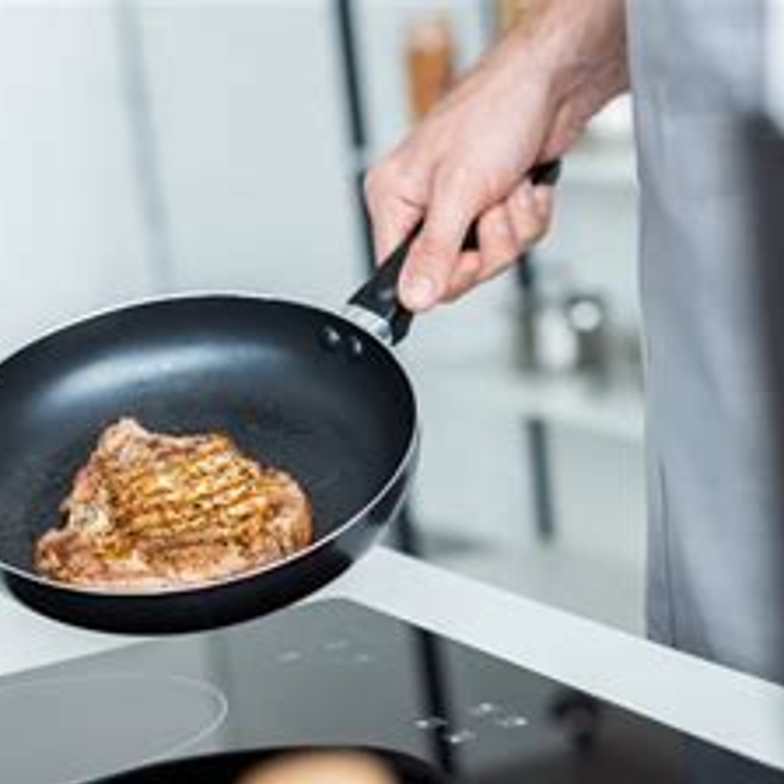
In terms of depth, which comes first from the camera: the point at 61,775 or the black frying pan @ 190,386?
The point at 61,775.
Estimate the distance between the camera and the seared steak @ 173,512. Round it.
1.6 m.
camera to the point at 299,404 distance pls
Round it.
1.8 m.
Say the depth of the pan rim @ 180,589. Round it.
1.6 m.
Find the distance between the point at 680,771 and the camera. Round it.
1.5 m.
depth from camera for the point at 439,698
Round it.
1.6 m.
